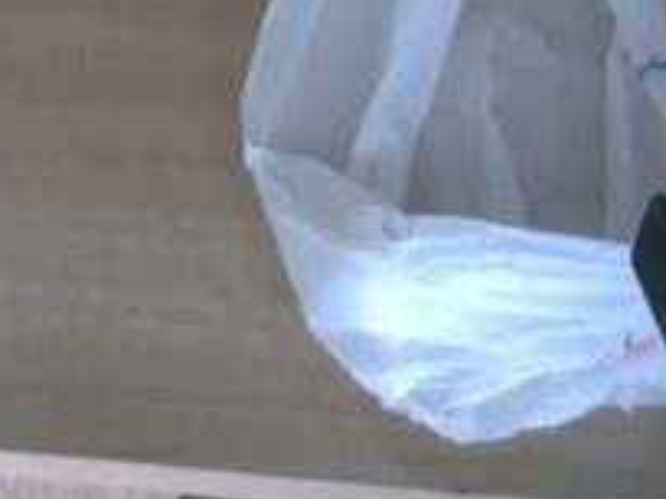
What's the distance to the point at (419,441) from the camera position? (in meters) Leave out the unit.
0.473
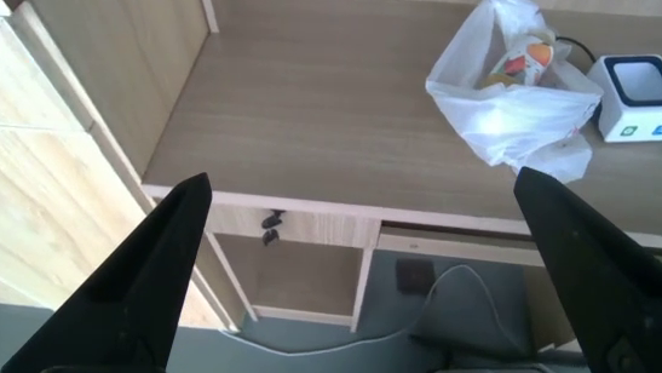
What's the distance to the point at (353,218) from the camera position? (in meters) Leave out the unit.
0.549
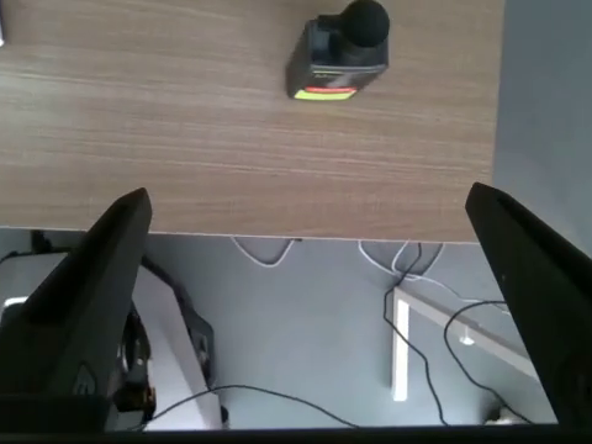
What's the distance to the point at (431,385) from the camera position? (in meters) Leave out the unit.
1.240
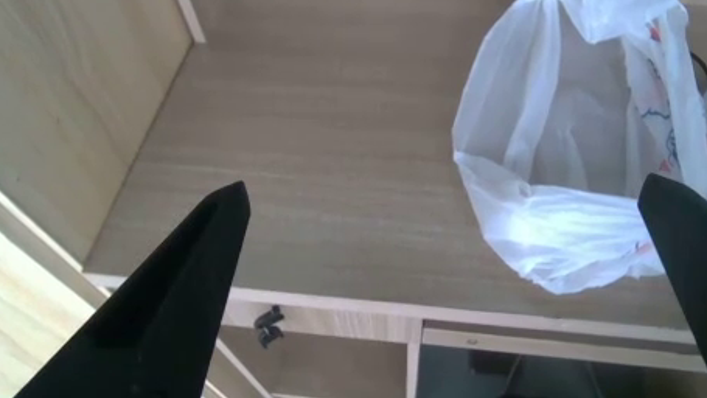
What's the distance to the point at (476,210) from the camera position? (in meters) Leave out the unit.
0.463
